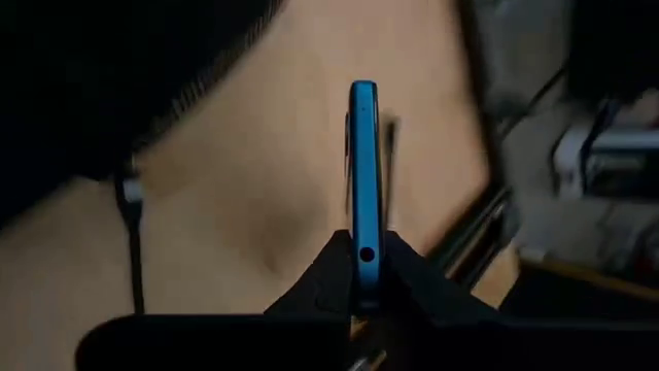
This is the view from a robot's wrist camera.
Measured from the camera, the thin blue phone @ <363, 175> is 9 centimeters away.
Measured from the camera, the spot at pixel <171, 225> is 21 centimeters away.
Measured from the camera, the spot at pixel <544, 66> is 270 centimeters away.
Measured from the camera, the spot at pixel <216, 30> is 21 centimeters away.
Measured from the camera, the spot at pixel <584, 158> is 294 centimeters away.
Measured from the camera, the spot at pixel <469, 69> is 39 centimeters away.
